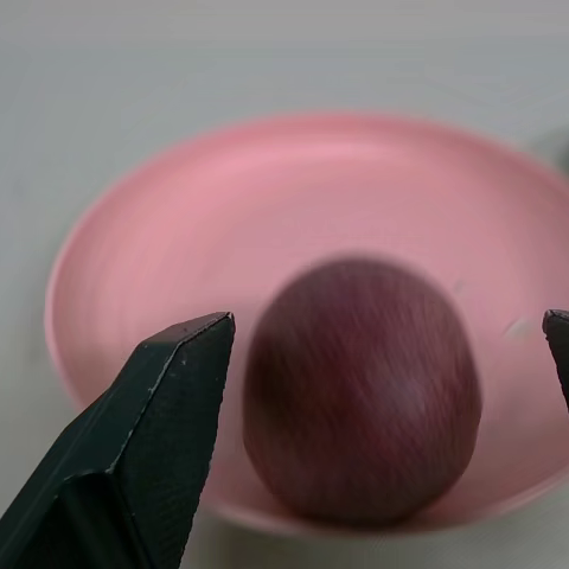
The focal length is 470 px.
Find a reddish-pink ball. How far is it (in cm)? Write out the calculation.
Position in the image: (360, 409)
Edges: (362, 259), (362, 525)
Apparent span = 525 - 259 = 266 px
Real span: about 5.5 cm
Distance = focal length * real span / apparent span = 470 * 5.5 / 266 = 9.7 cm
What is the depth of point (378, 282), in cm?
10.1
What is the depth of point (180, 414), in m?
0.07
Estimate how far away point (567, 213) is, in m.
0.19
